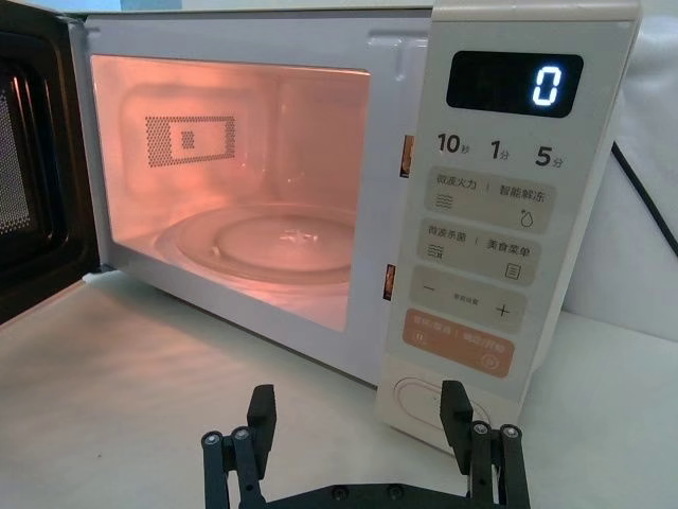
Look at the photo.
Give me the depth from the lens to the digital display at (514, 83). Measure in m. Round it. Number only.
0.18

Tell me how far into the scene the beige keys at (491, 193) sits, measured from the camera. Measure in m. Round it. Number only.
0.20

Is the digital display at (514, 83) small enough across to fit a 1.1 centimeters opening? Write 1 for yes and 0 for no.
0

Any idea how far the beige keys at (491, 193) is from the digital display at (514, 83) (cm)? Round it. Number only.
5

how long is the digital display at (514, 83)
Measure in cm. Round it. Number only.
5

